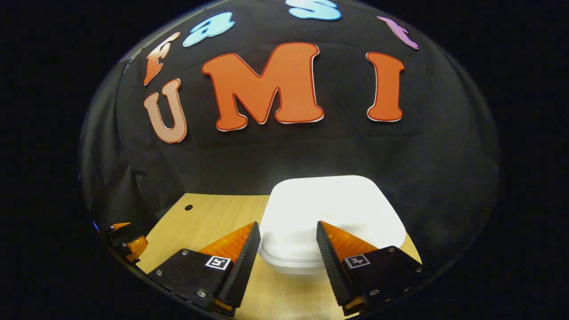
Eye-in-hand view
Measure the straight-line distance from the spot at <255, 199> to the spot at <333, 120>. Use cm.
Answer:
50.2
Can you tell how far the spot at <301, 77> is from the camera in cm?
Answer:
31.6
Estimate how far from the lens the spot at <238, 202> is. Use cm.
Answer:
62.6
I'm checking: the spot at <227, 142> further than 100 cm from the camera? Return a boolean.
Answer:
false
